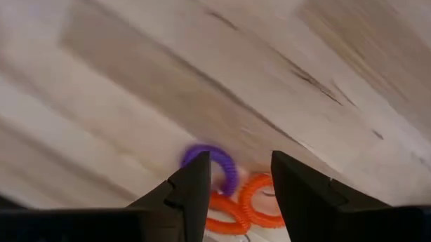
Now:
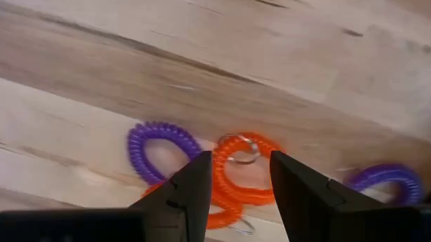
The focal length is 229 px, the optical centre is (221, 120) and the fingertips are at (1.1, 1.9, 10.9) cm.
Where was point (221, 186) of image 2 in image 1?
[244, 208]
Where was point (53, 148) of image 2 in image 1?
[116, 135]
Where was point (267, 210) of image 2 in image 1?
[271, 233]
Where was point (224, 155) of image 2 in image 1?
[256, 186]
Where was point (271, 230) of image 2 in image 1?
out of view
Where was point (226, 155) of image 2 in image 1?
[257, 187]
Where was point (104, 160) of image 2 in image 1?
[153, 158]
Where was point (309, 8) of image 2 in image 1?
[358, 111]
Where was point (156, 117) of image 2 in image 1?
[213, 142]
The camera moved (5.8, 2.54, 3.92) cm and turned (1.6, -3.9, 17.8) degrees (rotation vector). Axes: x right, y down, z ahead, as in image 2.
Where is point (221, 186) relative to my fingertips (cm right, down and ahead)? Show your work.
Match in image 1: (244, 208)
Lens distortion: small
Corrected for the turn = (244, 208) rotated by (-1.6, 3.9, -17.8) degrees = (288, 203)
Shift in x = 288 − 221 = 67 px
Pixels from centre = 288 − 221 = 67 px
Depth = (focal length × move right − pixels from centre × move ahead) / shift = (229 × 5.8 − 67 × 3.92) / 67 = (1328.2 − 262.64) / 67 = 1065.56 / 67 = 15.9 cm
Right of the camera = (x − centre x) × depth / focal length = (221 − 221) × 15.9 / 229 = 0.0 cm
Down from the camera = (y − centre y) × depth / focal length = (186 − 120) × 15.9 / 229 = 4.6 cm
From the fingertips = (right, down, depth) − fingertips = (0.0, 4.6, 15.9) − (1.1, 1.9, 10.9) = (-1.1, 2.7, 5.0) cm
Would the fingertips close on that exact spot? no
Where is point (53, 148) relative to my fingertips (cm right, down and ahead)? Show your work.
Match in image 1: (116, 135)
Lens distortion: small
Corrected for the turn = (116, 135) rotated by (-1.6, 3.9, -17.8) degrees = (144, 169)
Shift in x = 144 − 53 = 91 px
Pixels from centre = 144 − 221 = -77 px
Depth = (focal length × move right − pixels from centre × move ahead) / shift = (229 × 5.8 − (-77) × 3.92) / 91 = (1328.2 − (-301.84)) / 91 = 1630.04 / 91 = 17.9 cm
Right of the camera ≈ -13.3 cm
Down from the camera ≈ 2.2 cm
From the fingertips = (right, down, depth) − fingertips = (-13.3, 2.2, 17.9) − (1.1, 1.9, 10.9) = (-14.4, 0.3, 7.0) cm
Would the fingertips close on that exact spot? no
